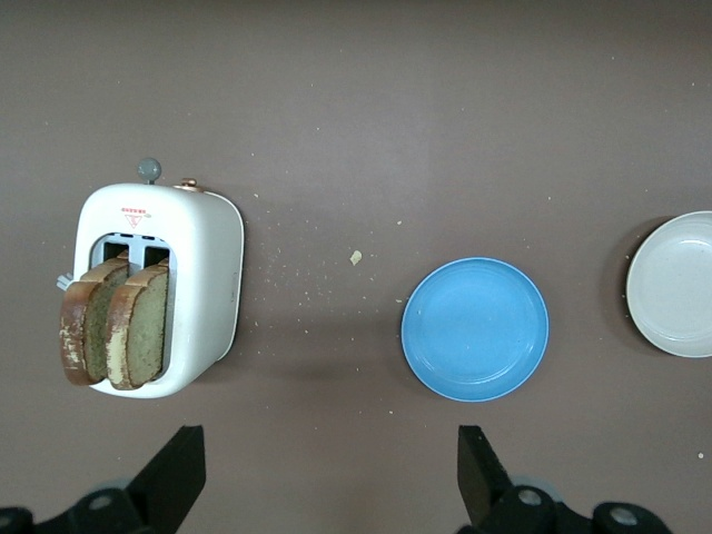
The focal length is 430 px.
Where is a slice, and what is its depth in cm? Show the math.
Location: (87, 297)
Edge pixels: (74, 384), (100, 264)
Size in the image = sqrt((100 - 74)**2 + (384 - 264)**2) = 123 px
Physical size ~ 11.0 cm
Depth = focal length * physical size / size in the image = 430 * 11.0 / 123 = 38.5 cm
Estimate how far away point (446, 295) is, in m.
0.592
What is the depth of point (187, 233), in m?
0.429
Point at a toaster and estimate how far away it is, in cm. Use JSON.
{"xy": [186, 225], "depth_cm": 42.9}
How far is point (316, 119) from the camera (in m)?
0.572
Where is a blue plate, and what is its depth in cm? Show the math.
Location: (475, 319)
Edge pixels: (402, 329), (547, 329)
Size in the image = 547 - 402 = 145 px
Physical size ~ 19.7 cm
Depth = focal length * physical size / size in the image = 430 * 19.7 / 145 = 58.4 cm
